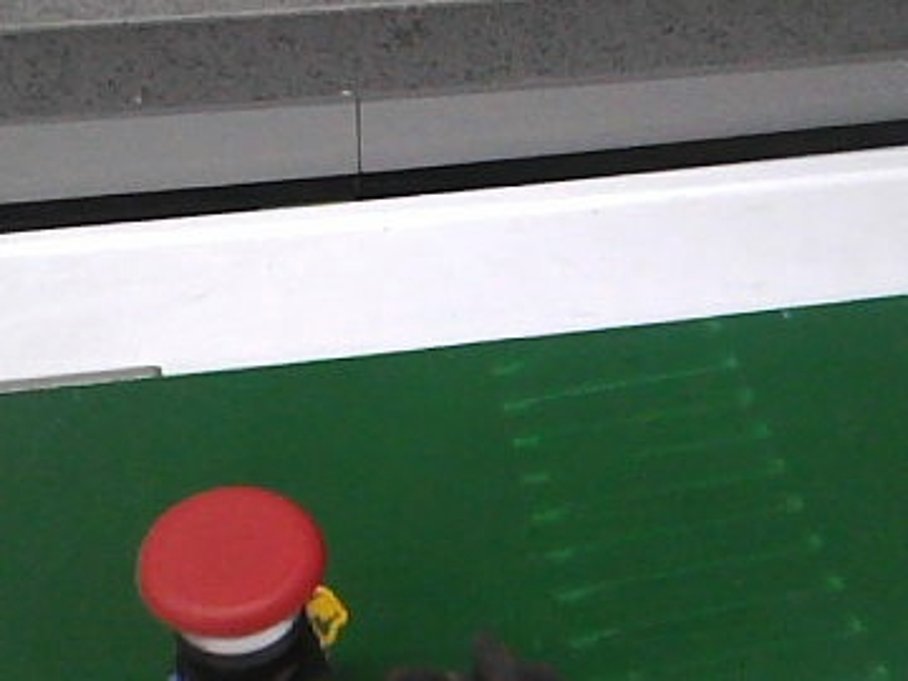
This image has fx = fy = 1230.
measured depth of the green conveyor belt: 359 millimetres
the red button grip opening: 39 millimetres
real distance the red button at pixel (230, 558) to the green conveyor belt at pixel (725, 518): 156 millimetres
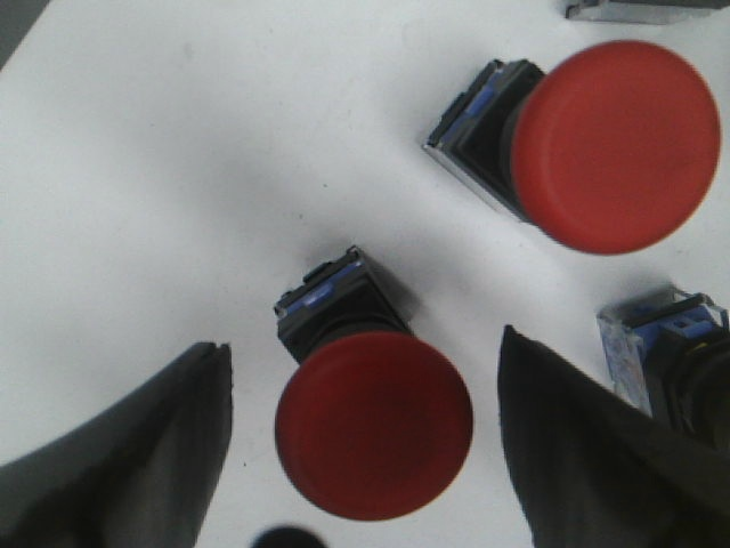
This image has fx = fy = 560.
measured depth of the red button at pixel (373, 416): 106 millimetres
